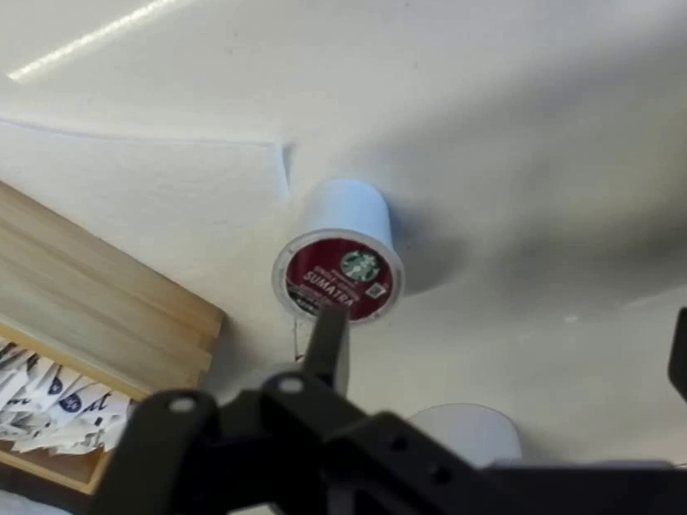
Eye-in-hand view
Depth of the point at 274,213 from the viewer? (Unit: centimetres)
26.1 cm.

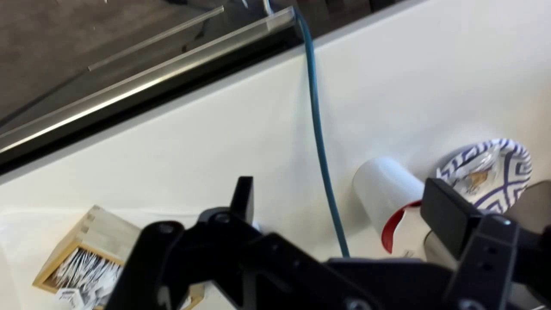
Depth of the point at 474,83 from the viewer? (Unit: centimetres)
40.1 cm.

